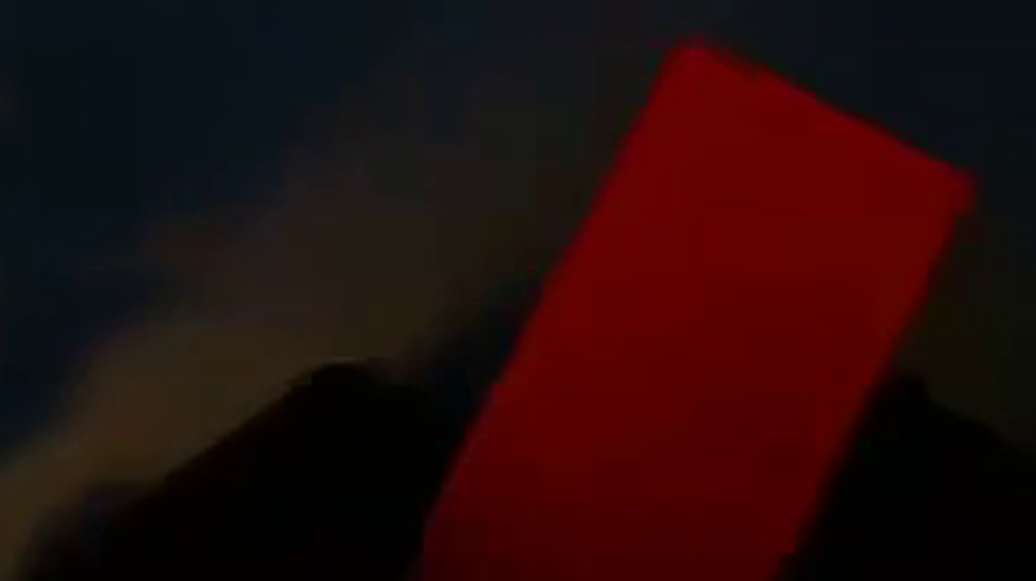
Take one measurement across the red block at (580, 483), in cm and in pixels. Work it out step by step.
Real size ≈ 2.8 cm
Edge pixels: (472, 431), (771, 577)
Size in the image = sqrt((771 - 472)^2 + (577 - 431)^2) = 333 px
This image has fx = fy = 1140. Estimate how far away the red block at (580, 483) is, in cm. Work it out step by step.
Depth = focal length * real size / size in the image = 1140 * 2.8 / 333 = 9.6 cm
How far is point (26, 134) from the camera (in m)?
0.12
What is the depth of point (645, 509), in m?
0.10
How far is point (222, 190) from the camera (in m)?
0.12
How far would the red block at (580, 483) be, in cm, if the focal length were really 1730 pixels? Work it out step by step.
Depth = focal length * real size / size in the image = 1730 * 2.8 / 333 = 14.5 cm
